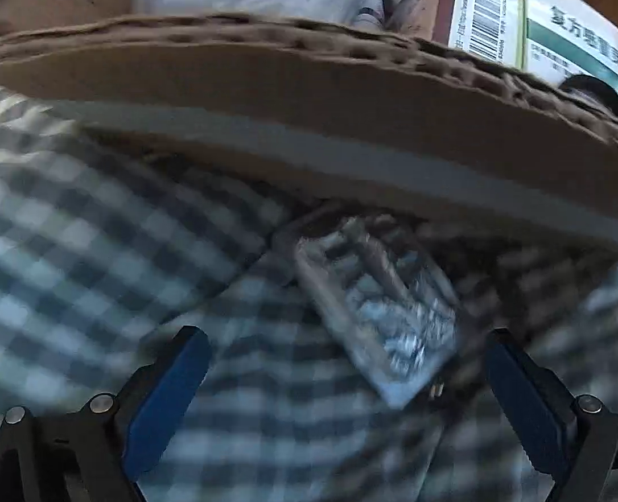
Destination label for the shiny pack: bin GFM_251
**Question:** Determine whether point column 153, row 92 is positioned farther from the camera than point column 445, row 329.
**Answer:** No.

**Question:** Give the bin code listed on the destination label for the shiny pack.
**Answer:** GFM_251

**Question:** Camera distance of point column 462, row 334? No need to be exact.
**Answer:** Approx. 5 inches.

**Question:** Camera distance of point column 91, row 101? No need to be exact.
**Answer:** Approx. 3 inches.

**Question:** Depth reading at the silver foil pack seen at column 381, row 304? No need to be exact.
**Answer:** Approx. 5 inches.

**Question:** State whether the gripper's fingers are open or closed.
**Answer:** The gripper's fingers are open.

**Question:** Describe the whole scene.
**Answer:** A gripper with two dark, blue-padded fingers is held over a rumpled checked cloth. A small, shiny silvery pack lies on the cloth between the fingers. Behind it is the edge of a cardboard box with some packages in it, one of them bearing a barcode.

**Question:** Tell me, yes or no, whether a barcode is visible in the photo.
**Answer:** Yes, a barcode is visible on a package at the top.

